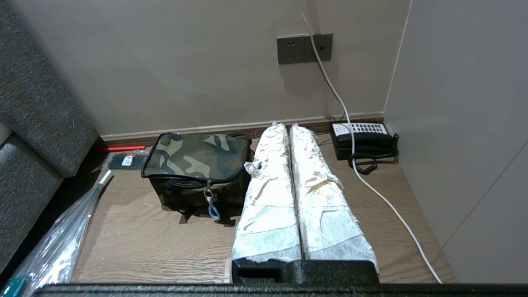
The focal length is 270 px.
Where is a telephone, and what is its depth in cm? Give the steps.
Pixel: (376, 144)
Endpoints: (334, 148), (397, 148)
Apparent size = 397 - 334 = 63 px
True size: about 21.7 cm
Distance = focal length * true size / apparent size = 270 * 21.7 / 63 = 93.0 cm
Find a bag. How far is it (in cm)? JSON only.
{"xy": [195, 172], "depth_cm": 78.2}
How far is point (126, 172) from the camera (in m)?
1.048
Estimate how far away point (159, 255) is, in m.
0.791
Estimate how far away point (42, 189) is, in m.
0.822
